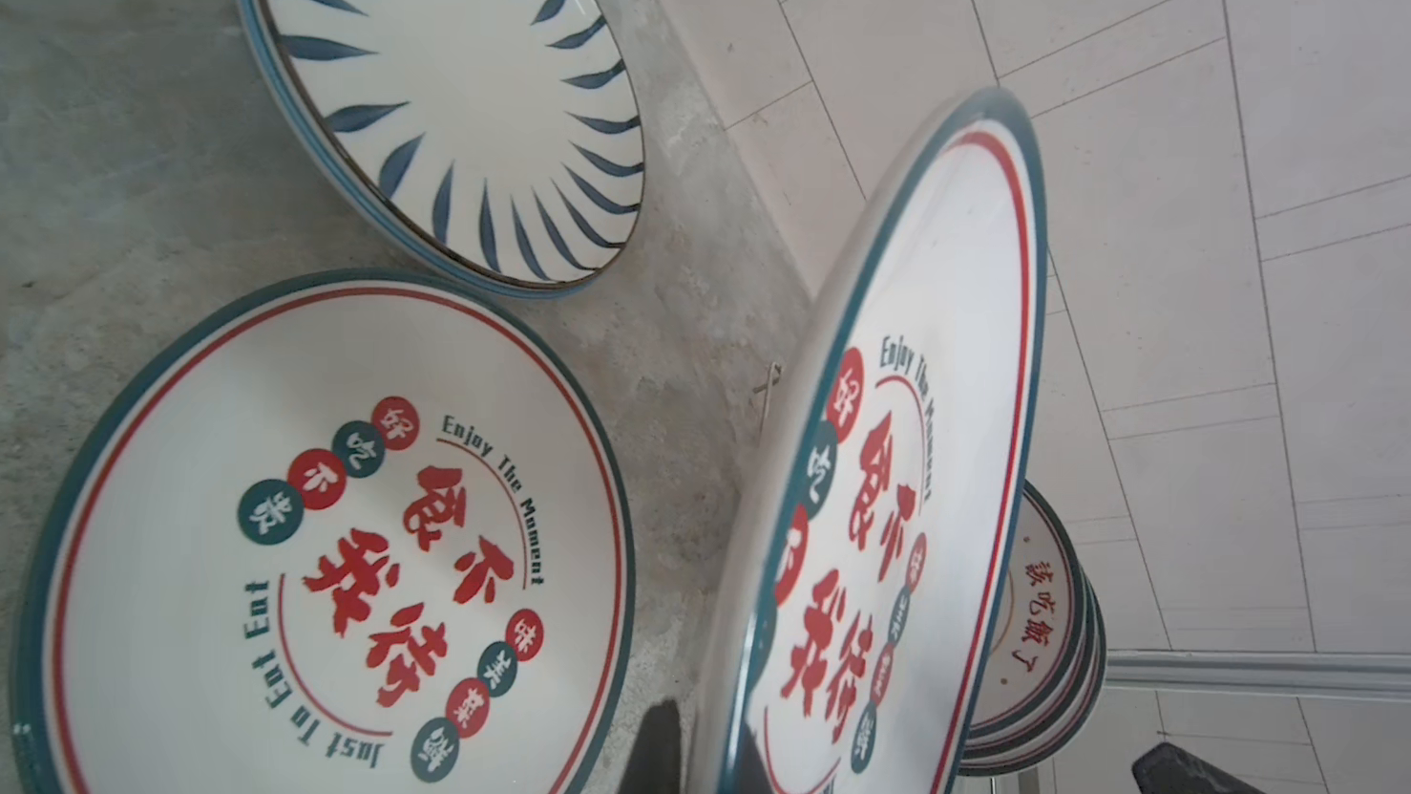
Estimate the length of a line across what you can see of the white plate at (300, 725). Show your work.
Actual span ~ 19.2 cm
Edge pixels: (27, 588), (632, 588)
Apparent span = 632 - 27 = 605 px
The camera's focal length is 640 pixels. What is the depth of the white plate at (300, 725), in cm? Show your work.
Distance from the camera = focal length * actual span / apparent span = 640 * 19.2 / 605 = 20.3 cm
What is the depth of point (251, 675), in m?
0.181
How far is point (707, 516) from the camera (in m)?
0.399
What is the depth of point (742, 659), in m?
0.073
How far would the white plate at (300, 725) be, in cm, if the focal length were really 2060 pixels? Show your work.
Distance from the camera = focal length * actual span / apparent span = 2060 * 19.2 / 605 = 65.4 cm
